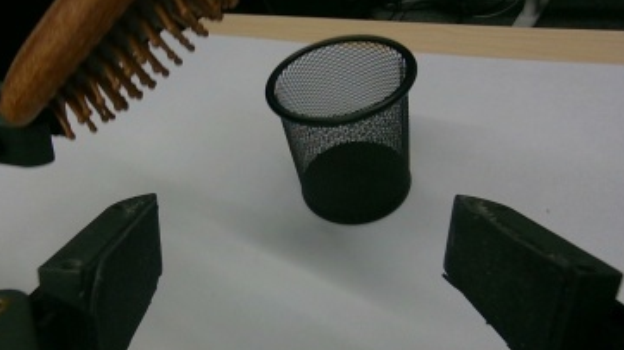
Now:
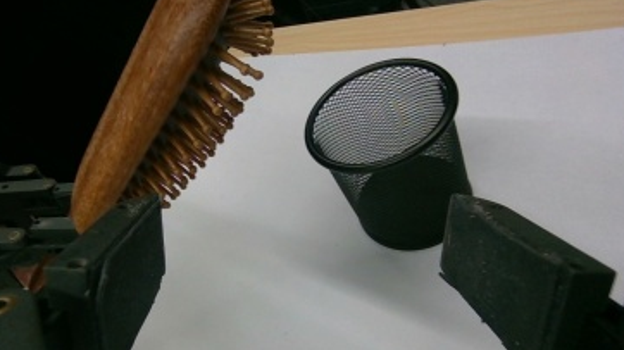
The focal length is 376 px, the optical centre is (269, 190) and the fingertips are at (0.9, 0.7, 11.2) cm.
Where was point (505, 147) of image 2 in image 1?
[444, 145]
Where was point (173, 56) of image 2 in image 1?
out of view
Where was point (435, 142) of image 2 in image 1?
[390, 108]
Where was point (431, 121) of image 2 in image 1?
[387, 92]
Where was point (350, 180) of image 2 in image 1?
[303, 132]
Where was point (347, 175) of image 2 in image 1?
[299, 125]
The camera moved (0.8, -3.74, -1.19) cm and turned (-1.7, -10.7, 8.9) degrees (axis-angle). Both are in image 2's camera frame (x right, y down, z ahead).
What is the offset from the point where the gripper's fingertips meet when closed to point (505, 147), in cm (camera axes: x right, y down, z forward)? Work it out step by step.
Match in image 1: (444, 145)
Lens distortion: small
With the camera's turn undone = (444, 145) rotated by (1.7, 10.7, -8.9) degrees = (528, 92)
Shift in y = 92 - 147 = -55 px
Pixels from centre = 92 - 190 = -98 px
Depth = (focal length * move down - pixels from centre * move ahead) / shift = (376 * (-3.74) - (-98) * (-1.19)) / (-55) = (-1406.24 - 116.62) / (-55) = -1522.86 / (-55) = 27.7 cm
Right of the camera: about 17.5 cm
Down from the camera: about -3.2 cm
From the fingertips = (right, down, depth) - fingertips = (17.5, -3.2, 27.7) - (0.9, 0.7, 11.2) = (16.6, -3.9, 16.5) cm
Is that point where the fingertips would close? no
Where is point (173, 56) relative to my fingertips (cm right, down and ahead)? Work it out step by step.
Match in image 1: out of view, so can't triangulate
Estimated depth: about 14.2 cm
Right of the camera = (x - centre x) * depth / focal length = (173 - 269) * 14.2 / 376 = -3.6 cm
Down from the camera = (y - centre y) * depth / focal length = (56 - 190) * 14.2 / 376 = -5.1 cm
From the fingertips = (right, down, depth) - fingertips = (-3.6, -5.1, 14.2) - (0.9, 0.7, 11.2) = (-4.5, -5.8, 3.0) cm
Is that point where the fingertips would close? no
